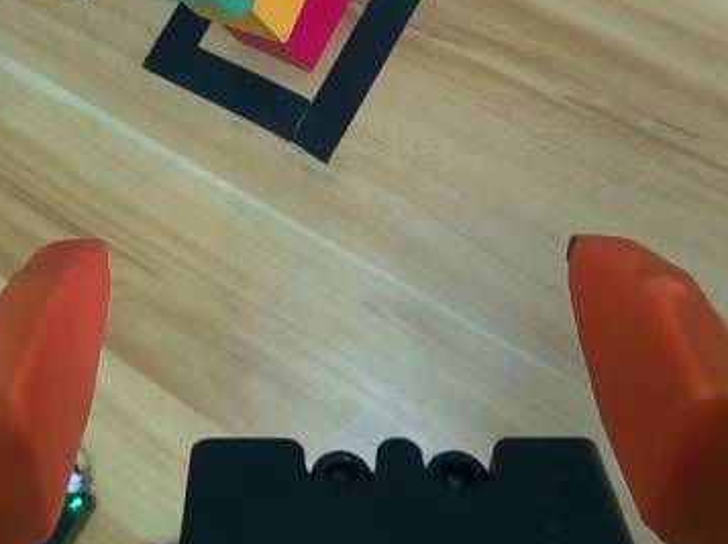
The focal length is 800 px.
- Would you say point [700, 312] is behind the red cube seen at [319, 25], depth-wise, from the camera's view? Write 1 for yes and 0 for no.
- 0
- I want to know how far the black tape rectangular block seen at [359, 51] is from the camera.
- 338 mm.
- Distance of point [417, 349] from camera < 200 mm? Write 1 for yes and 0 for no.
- 0
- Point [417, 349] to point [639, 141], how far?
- 118 mm.
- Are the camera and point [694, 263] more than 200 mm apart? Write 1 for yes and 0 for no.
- 1
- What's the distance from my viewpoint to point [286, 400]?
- 334 mm.
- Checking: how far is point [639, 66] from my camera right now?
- 314 mm.
